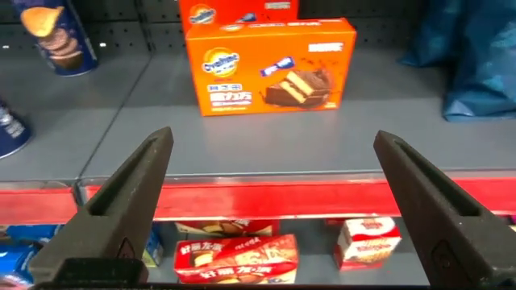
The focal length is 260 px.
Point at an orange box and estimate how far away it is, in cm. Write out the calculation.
Pixel: (269, 65)
Edge pixels: (191, 71), (349, 63)
Apparent size = √((349 - 191)² + (71 - 63)²) = 158 px
Real size ≈ 16.9 cm
Distance = focal length × real size / apparent size = 260 × 16.9 / 158 = 27.8 cm
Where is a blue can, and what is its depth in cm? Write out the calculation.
Pixel: (49, 17)
Edge pixels: (37, 42), (79, 21)
Apparent size = √((79 - 37)² + (42 - 21)²) = 47 px
Real size ≈ 6.3 cm
Distance = focal length × real size / apparent size = 260 × 6.3 / 47 = 34.9 cm
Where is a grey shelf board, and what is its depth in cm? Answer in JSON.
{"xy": [307, 142], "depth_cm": 28.6}
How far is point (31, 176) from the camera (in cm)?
26.9
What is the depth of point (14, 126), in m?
0.29
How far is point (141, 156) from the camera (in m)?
0.10
